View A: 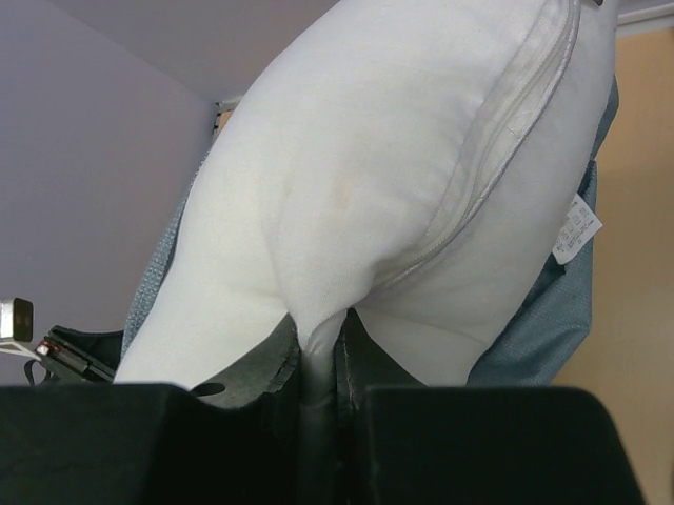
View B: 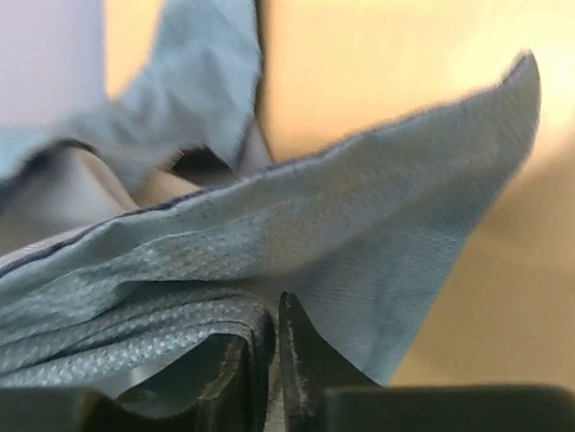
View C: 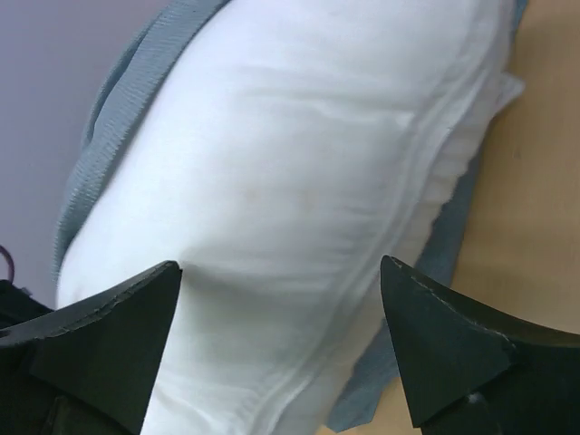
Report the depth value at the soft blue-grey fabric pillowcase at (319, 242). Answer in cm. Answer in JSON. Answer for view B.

{"estimate_cm": 15.8}

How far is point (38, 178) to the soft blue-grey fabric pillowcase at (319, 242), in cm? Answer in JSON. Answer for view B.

{"estimate_cm": 17.5}

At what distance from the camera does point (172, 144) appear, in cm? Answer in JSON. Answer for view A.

{"estimate_cm": 82.0}

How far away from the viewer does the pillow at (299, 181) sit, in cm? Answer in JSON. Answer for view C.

{"estimate_cm": 15.5}

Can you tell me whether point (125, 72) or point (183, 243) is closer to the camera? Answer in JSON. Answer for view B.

{"estimate": "point (183, 243)"}

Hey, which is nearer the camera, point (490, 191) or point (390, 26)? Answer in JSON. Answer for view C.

{"estimate": "point (390, 26)"}

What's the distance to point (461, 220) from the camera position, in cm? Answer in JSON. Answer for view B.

{"estimate_cm": 17.1}

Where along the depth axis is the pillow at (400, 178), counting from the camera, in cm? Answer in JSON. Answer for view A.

{"estimate_cm": 12.3}

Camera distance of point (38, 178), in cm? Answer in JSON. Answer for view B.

{"estimate_cm": 25.1}

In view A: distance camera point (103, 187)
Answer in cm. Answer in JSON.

{"estimate_cm": 72.4}

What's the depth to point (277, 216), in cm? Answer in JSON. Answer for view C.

{"estimate_cm": 15.5}

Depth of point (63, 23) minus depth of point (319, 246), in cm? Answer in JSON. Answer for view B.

{"estimate_cm": 33.6}

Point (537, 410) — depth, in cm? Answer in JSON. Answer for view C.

{"estimate_cm": 5.8}

